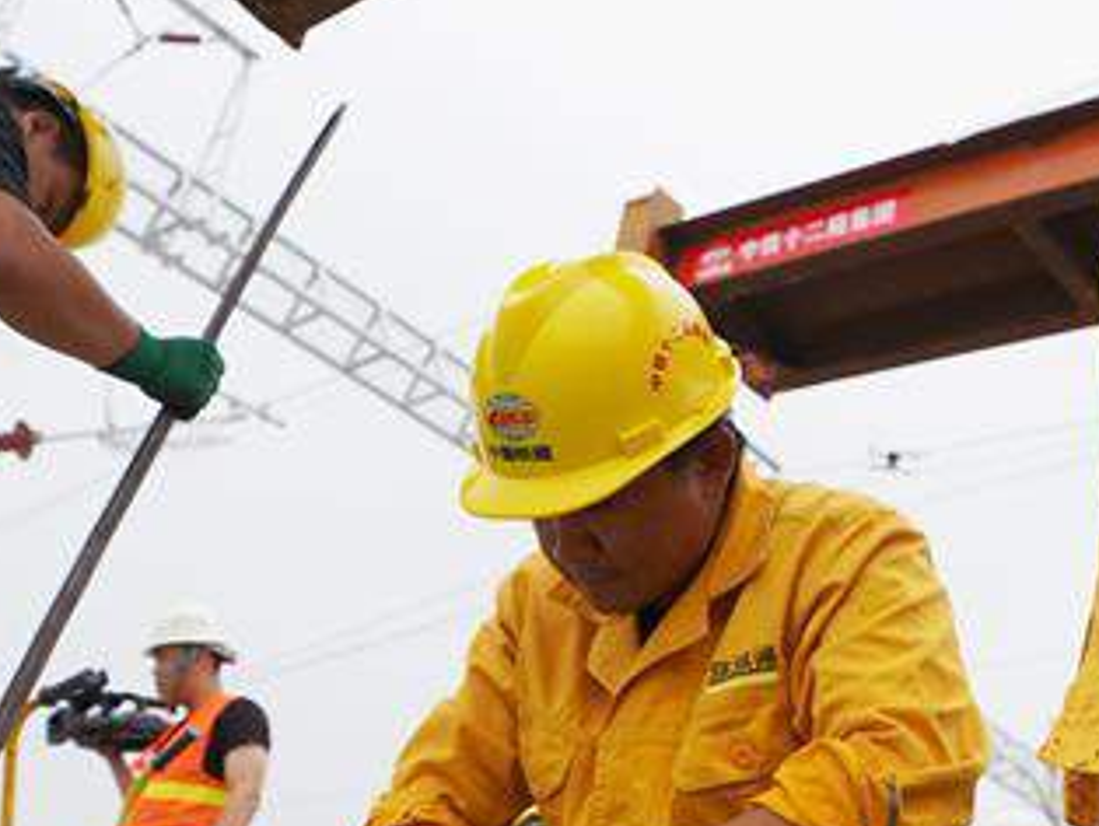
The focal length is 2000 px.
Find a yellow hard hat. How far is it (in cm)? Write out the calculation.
Pixel: (589, 386)
Endpoints: (463, 505), (687, 292)
Size in pixels = √((687 - 463)² + (505 - 292)²) = 309 px
True size ≈ 27.3 cm
Depth = focal length · true size / size in pixels = 2000 · 27.3 / 309 = 176.7 cm
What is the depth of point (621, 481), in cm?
169.7
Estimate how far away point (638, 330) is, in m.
1.782
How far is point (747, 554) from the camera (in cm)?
175.2
